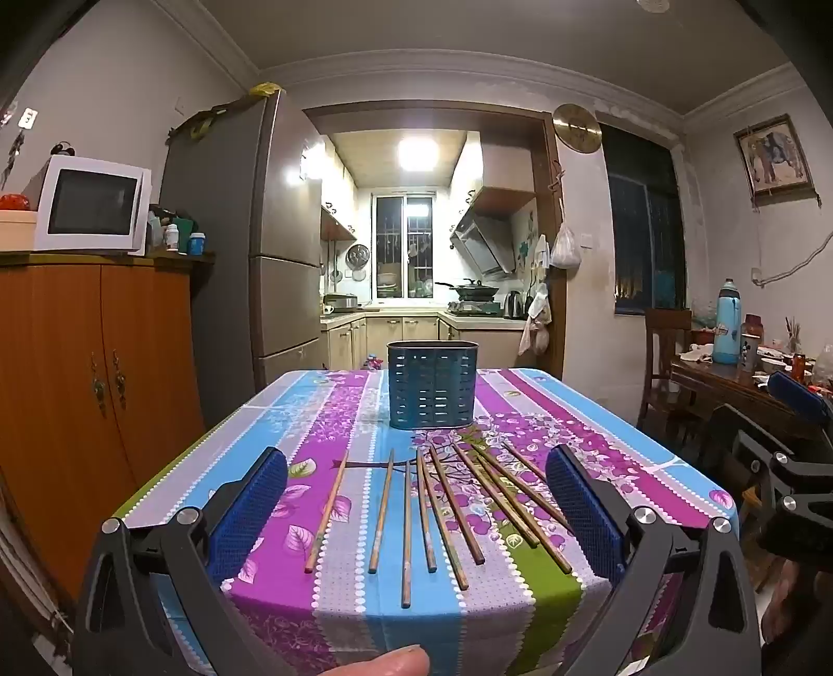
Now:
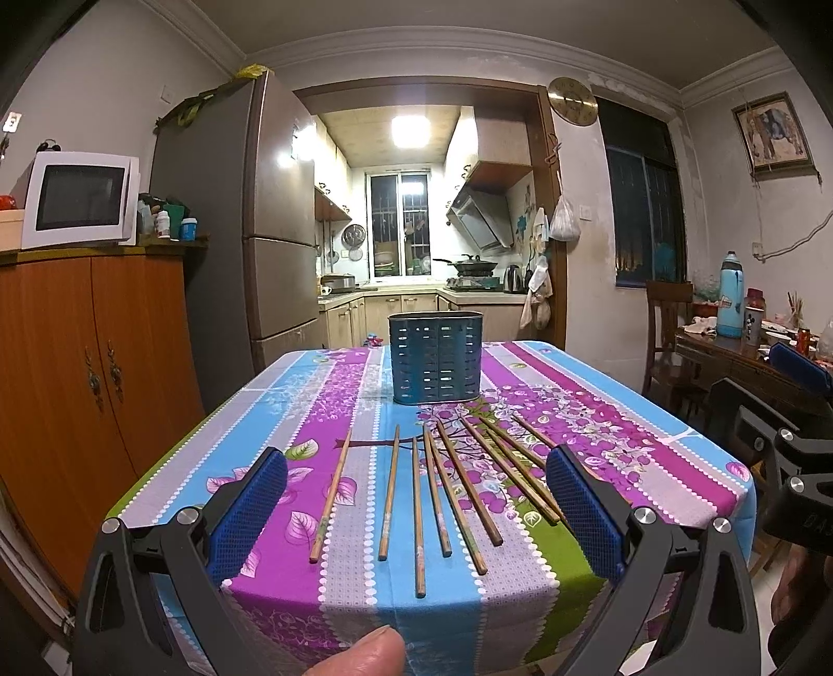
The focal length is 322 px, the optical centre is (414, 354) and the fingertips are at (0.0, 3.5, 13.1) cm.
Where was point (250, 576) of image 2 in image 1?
[248, 582]
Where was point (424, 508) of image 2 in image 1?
[413, 527]
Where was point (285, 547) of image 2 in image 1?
[282, 558]
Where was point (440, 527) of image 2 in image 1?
[427, 545]
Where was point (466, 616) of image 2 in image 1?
[448, 627]
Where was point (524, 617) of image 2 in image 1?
[503, 631]
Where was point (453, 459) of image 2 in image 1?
[443, 483]
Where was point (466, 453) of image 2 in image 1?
[456, 477]
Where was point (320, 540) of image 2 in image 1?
[315, 552]
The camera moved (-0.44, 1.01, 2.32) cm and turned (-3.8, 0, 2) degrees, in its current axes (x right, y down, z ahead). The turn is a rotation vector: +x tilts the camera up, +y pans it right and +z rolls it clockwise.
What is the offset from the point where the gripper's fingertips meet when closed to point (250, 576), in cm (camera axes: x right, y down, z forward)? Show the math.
Same point in image 1: (248, 582)
Lens distortion: too large to triangulate
Estimated depth: about 18.4 cm
Right of the camera: about -13.0 cm
Down from the camera: about 17.7 cm
Offset = (right, down, depth) - fingertips = (-13.0, 17.7, 18.4) - (0.0, 3.5, 13.1) = (-13.0, 14.2, 5.3) cm
Between the fingers? no
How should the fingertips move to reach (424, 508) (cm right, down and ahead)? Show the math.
Same point in image 1: (413, 527)
Lens distortion: too large to triangulate
Estimated depth: about 28.0 cm
Right of the camera: about 0.9 cm
Down from the camera: about 14.6 cm
Offset = (right, down, depth) - fingertips = (0.9, 14.6, 28.0) - (0.0, 3.5, 13.1) = (0.9, 11.1, 14.9) cm
Between the fingers? no
